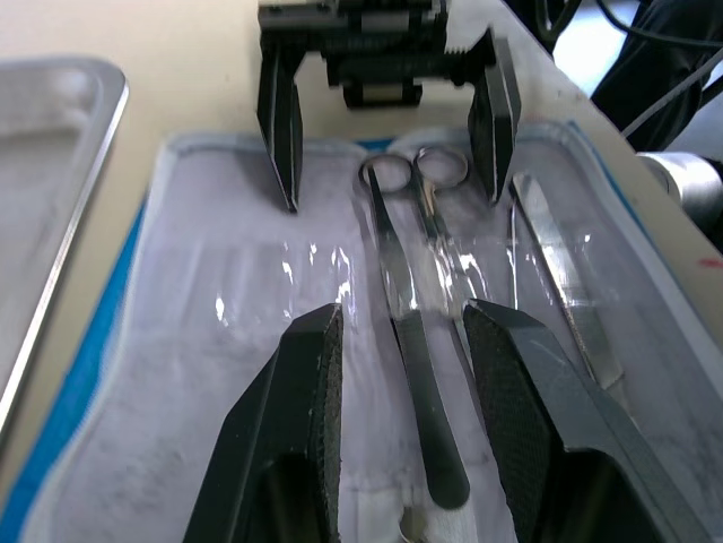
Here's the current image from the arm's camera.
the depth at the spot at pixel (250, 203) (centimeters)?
16.9cm
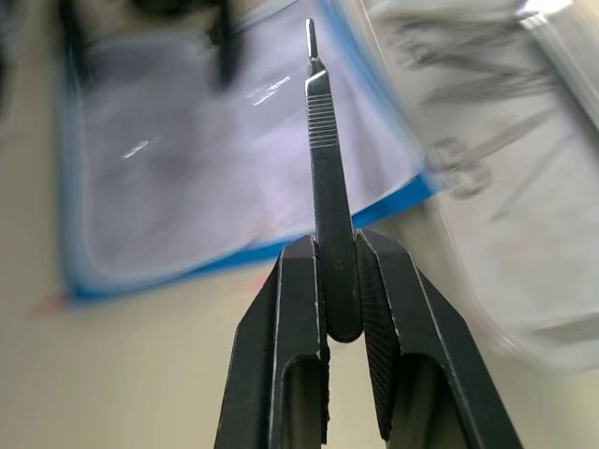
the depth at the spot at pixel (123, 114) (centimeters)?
21.4cm
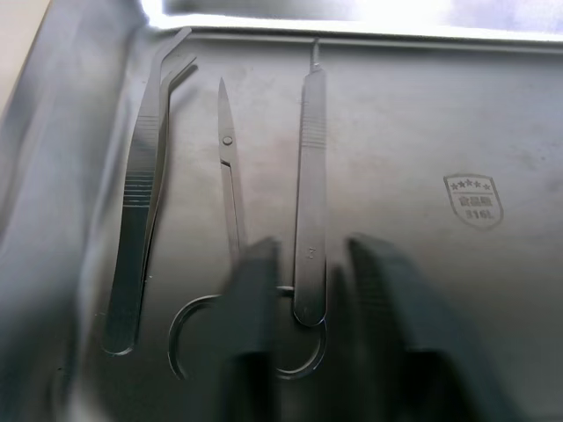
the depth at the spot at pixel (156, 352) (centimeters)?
9.7cm
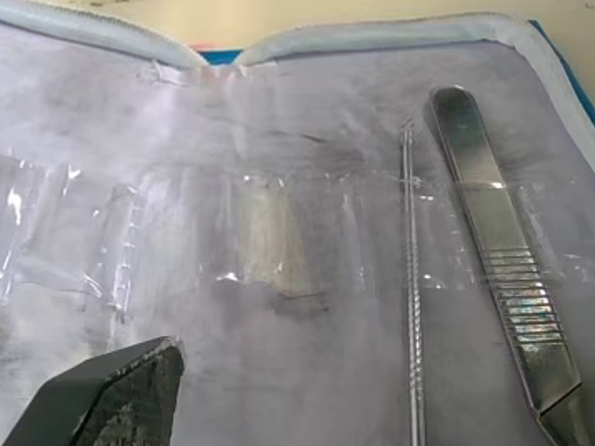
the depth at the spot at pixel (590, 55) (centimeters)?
17.9cm
